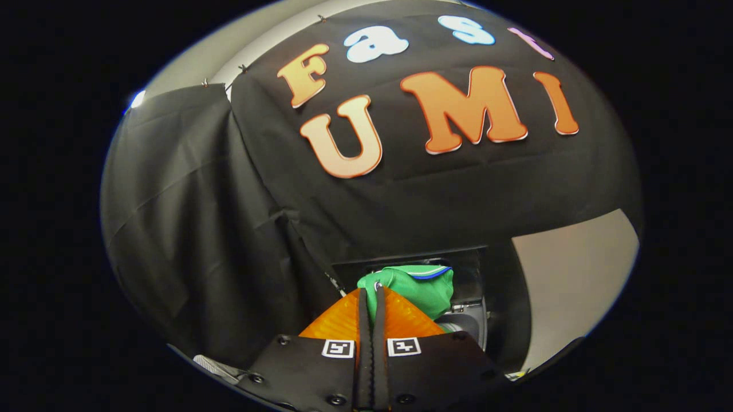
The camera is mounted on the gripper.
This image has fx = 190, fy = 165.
In this photo, of point (419, 179) and point (271, 141), the one closer to the camera is point (419, 179).
In this photo, of point (334, 202) and point (503, 186), the one closer to the camera is point (503, 186).
In this photo, of point (274, 184) and point (483, 117), the one closer to the camera is point (483, 117).
Point (257, 245) lies at roughly 73.8 cm from the camera.
The distance from point (419, 179) to point (274, 184) is 67.6 cm.
The vector from point (257, 245) to point (503, 186) has a length of 105.9 cm.
